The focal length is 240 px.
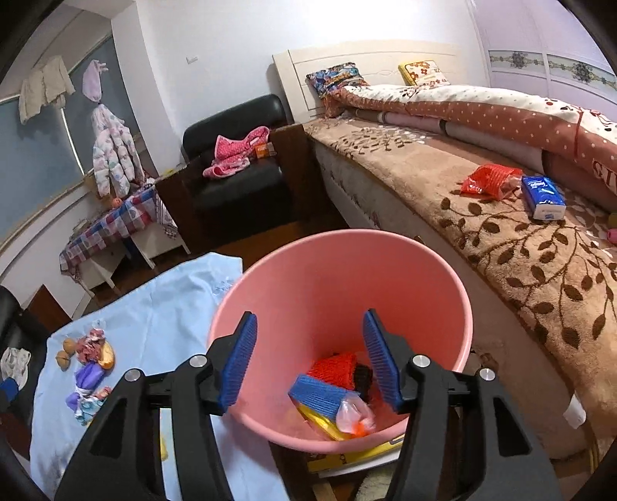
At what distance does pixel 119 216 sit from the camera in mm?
1171

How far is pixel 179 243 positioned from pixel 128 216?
0.41m

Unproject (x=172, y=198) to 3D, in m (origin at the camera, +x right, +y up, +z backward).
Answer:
(-0.796, 0.326, -1.190)

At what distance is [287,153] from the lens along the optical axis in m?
1.18

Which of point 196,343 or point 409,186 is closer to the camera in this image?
point 196,343

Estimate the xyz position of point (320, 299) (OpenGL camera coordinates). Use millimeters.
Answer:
(14, -58, -301)

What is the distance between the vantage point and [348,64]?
1340mm

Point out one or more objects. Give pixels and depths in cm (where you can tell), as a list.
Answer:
- red foam net (336,366)
- pink bucket (309,278): 28.6 cm
- bed (521,270)
- red packet (490,179): 25.6 cm
- blue tissue pack (542,197)
- clear bag (353,414)

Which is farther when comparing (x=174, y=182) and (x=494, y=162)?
(x=174, y=182)

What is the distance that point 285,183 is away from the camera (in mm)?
1256

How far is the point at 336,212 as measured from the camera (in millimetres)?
1374

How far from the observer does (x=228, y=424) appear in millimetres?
159

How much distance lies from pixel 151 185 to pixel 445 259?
1580 mm

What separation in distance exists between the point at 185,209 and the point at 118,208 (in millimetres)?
559

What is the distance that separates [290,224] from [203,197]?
0.54m

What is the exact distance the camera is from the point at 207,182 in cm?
137.4

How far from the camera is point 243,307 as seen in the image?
0.24 m

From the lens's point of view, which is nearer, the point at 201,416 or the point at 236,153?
the point at 201,416
